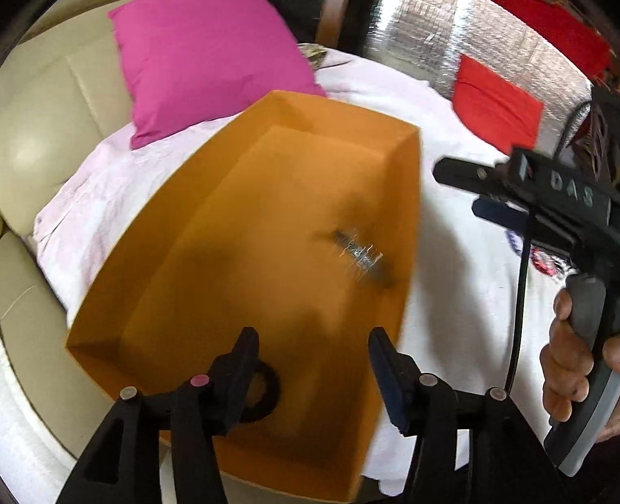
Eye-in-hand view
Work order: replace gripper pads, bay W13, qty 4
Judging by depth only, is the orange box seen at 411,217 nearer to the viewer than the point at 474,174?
No.
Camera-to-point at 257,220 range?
0.228 m.
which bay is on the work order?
Bay W13
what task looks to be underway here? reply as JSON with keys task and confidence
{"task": "using grippers to pick up or place small items in an open container", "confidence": "medium"}
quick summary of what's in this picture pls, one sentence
An orange open box holding a black ring and a small shiny item sits on a pale cloth over a cream seat, with black gripper jaws in front, a hand holding another device at right, and pink and red cushions behind.
